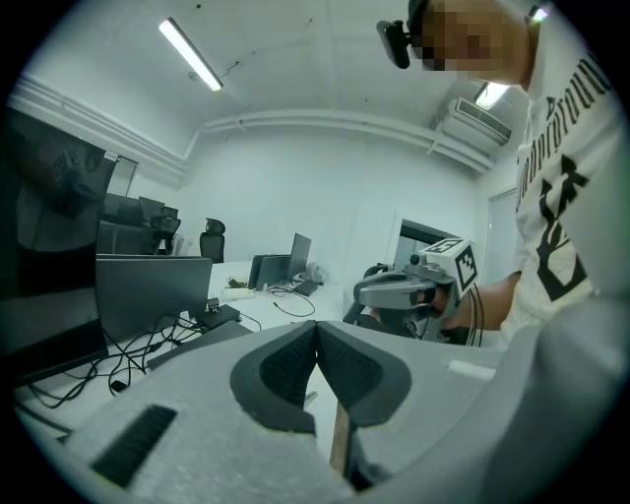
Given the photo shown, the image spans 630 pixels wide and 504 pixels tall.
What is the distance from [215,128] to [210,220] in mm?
2278

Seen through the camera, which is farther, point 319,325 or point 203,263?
point 203,263

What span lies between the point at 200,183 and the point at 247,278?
260.2 cm

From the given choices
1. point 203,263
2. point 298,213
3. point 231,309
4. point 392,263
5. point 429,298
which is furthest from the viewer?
point 298,213

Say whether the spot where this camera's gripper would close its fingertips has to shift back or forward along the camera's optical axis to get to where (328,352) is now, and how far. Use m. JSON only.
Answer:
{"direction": "back", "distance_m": 0.025}

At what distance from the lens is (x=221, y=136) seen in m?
2.349

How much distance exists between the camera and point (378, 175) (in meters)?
1.830

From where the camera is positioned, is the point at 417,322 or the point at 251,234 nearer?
the point at 417,322

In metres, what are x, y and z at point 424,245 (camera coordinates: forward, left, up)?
(2.054, -1.743, 0.057)

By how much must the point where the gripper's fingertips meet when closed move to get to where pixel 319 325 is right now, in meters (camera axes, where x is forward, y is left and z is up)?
(-0.010, 0.005, -0.002)

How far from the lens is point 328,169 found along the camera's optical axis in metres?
1.949

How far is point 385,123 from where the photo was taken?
1.419 m

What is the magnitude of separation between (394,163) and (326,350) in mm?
2409

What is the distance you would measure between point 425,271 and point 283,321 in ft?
2.267

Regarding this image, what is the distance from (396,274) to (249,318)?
2.189ft

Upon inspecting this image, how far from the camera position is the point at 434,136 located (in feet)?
4.225

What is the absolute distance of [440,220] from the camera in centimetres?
166.1

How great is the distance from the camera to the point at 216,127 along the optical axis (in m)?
2.017

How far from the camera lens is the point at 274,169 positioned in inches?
82.16

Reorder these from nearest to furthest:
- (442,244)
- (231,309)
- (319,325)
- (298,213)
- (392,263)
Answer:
(319,325), (442,244), (231,309), (392,263), (298,213)

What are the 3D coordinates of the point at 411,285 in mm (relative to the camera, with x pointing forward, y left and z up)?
(163, -120, -46)

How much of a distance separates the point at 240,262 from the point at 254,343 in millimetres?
1776

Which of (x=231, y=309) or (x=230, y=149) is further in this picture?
(x=230, y=149)

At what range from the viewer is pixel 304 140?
2.026 meters

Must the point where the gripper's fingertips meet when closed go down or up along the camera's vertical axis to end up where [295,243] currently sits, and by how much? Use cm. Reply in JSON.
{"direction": "up", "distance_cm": 9.7}

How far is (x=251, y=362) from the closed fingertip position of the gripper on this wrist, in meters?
0.069

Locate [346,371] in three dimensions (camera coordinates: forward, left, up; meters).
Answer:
(0.068, -0.017, -0.069)
